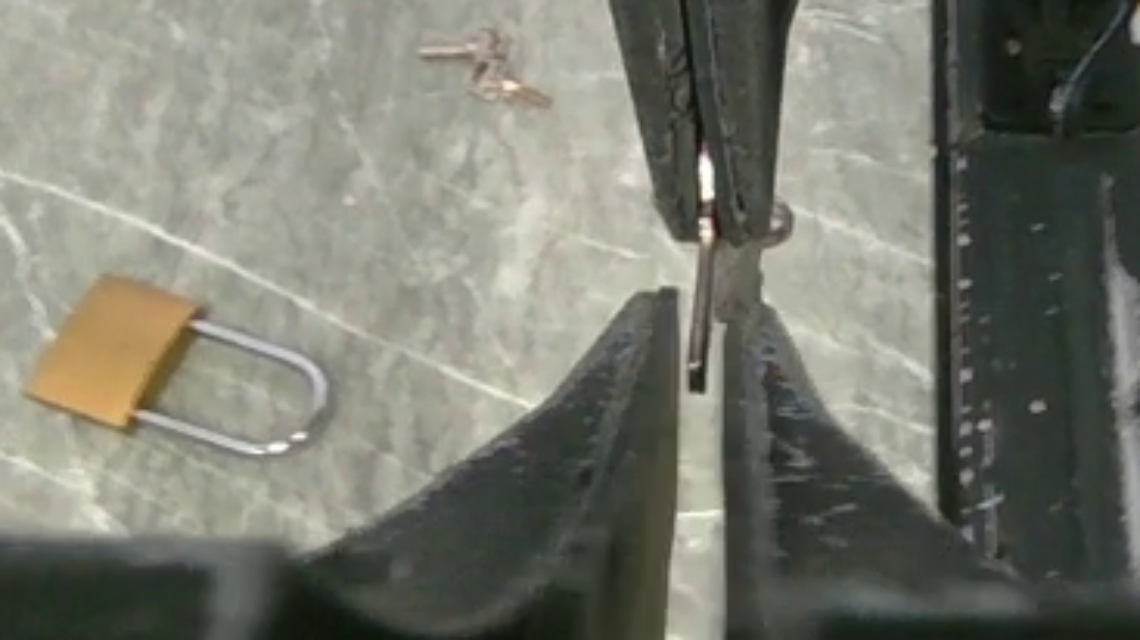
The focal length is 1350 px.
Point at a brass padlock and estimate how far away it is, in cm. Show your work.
Position in the image: (119, 346)
Edges: (56, 330), (322, 423)
Apparent size = sqrt((322 - 56)^2 + (423 - 330)^2) = 282 px
True size ≈ 11.5 cm
Depth = focal length * true size / apparent size = 1350 * 11.5 / 282 = 55.1 cm
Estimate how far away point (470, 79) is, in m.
0.614
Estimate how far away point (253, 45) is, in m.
0.628
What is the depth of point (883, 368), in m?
0.534
